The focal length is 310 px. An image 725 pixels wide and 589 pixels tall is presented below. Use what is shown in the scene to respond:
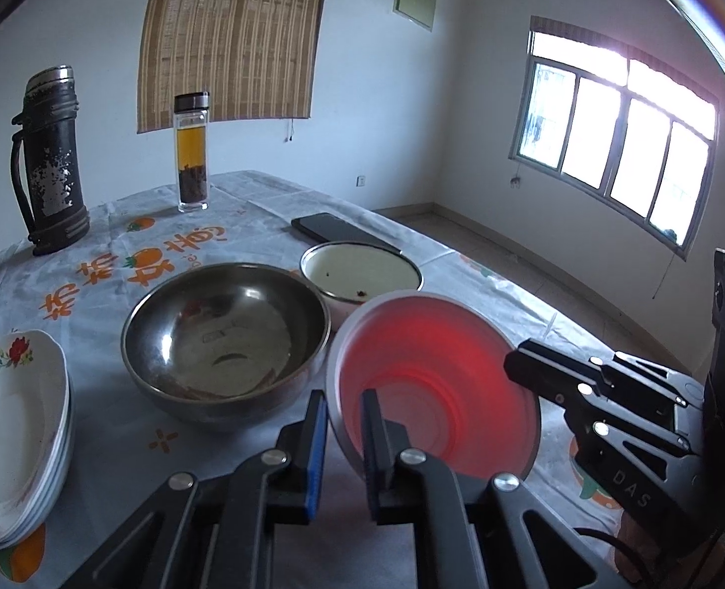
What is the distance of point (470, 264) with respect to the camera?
0.421m

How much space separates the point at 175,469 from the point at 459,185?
353.0 cm

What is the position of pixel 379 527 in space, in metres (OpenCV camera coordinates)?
(0.011, 0.124, 0.128)

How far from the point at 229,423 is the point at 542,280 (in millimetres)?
3010

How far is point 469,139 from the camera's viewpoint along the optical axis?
289.3cm

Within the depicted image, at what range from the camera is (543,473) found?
162 mm

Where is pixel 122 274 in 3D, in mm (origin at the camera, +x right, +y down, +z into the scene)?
(-285, -32, 280)

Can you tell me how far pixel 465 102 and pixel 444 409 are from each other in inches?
140.05

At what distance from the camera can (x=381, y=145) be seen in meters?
2.485

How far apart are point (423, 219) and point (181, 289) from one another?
127.54 inches

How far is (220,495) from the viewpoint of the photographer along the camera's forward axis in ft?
0.198

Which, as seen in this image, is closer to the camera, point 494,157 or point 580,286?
point 580,286

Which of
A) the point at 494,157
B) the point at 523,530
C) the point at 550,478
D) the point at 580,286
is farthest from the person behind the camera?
the point at 494,157

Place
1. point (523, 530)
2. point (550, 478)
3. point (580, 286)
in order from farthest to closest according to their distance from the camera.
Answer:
point (580, 286), point (550, 478), point (523, 530)

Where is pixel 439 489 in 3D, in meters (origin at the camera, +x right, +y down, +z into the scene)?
(0.019, 0.046, 0.061)

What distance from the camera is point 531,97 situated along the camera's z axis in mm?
2305

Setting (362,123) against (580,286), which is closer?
(362,123)

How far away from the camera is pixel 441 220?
3.317 meters

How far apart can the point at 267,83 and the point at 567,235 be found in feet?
9.571

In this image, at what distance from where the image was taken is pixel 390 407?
164 millimetres

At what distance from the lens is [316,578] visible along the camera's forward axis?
3.87 inches

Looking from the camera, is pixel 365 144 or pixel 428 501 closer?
pixel 428 501

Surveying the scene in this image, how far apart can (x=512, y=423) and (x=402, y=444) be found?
0.093m
